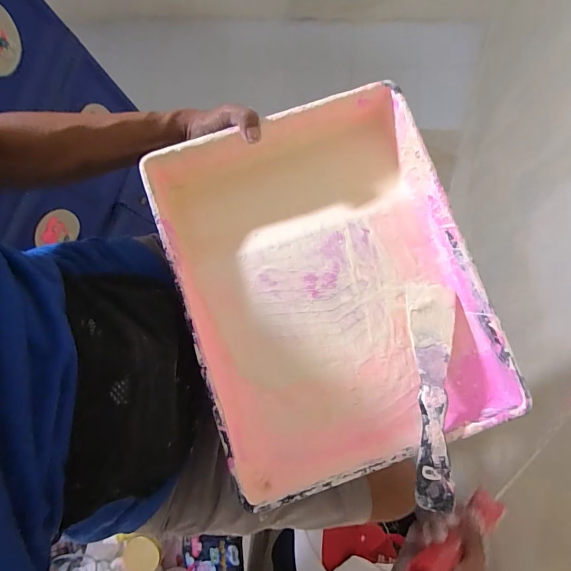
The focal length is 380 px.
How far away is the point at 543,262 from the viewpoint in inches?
43.10

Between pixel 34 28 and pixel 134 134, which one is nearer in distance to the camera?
pixel 134 134

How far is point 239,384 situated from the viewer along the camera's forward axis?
0.378 m

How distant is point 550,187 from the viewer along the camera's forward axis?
1133mm

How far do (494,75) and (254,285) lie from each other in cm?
225.6

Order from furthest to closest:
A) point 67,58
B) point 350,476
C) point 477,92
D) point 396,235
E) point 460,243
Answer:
point 477,92
point 67,58
point 396,235
point 460,243
point 350,476

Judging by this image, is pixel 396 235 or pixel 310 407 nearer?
pixel 310 407

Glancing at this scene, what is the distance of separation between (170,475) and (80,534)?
117 mm

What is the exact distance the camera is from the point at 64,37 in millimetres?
1028

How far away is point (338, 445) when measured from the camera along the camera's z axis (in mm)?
362

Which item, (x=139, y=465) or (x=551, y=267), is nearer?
(x=139, y=465)

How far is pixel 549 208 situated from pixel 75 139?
4.027 feet

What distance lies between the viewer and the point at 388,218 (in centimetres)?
41.8

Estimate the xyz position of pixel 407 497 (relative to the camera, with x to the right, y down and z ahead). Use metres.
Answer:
(0.189, 0.327, 0.590)

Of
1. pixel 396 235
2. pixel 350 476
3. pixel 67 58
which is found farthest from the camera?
pixel 67 58

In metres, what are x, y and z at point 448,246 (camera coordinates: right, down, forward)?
(0.166, -0.040, 0.388)

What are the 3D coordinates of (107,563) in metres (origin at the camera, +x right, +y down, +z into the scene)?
(-0.461, 0.721, 0.992)

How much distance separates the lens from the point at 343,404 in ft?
1.223

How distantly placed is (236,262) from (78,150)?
0.204 m

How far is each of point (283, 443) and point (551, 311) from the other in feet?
3.109

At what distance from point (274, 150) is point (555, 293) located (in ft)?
3.107

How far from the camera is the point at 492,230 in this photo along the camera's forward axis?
4.418 ft

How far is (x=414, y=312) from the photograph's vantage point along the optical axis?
15.21 inches
